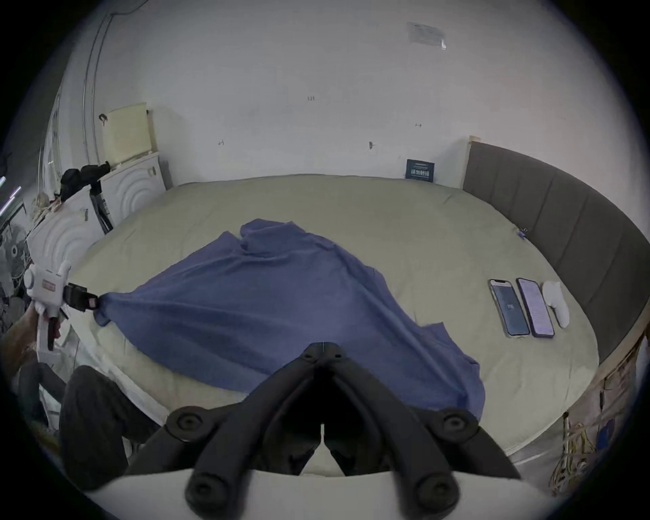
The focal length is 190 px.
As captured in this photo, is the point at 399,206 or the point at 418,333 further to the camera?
the point at 399,206

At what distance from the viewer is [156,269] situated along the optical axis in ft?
1.192

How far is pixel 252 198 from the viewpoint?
70.9 centimetres

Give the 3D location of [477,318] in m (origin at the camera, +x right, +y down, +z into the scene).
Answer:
(0.266, 0.100, 0.258)

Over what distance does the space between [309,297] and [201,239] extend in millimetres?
384

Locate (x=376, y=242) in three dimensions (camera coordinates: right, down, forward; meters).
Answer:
(0.119, -0.042, 0.436)

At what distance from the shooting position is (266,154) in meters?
1.039

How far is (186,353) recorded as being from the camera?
19.5cm

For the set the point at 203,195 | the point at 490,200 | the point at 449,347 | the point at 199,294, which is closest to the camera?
the point at 449,347

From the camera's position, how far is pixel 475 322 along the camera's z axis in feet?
0.825

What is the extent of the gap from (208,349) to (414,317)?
30.4 centimetres

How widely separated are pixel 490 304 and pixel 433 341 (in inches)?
6.89

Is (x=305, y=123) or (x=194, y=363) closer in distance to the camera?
(x=194, y=363)

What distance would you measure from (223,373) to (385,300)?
24.4 cm

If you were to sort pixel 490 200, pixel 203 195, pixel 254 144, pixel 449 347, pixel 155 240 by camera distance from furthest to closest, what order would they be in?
pixel 254 144, pixel 203 195, pixel 490 200, pixel 155 240, pixel 449 347

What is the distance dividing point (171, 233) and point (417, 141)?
4.072 ft

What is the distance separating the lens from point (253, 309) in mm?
259

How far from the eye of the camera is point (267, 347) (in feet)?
0.719

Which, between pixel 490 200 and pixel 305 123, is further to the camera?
pixel 305 123

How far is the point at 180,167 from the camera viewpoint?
3.720 feet

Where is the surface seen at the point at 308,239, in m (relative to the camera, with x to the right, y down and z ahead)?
(-0.035, -0.045, 0.408)

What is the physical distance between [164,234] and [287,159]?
0.812m

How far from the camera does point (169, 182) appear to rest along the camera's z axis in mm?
1219
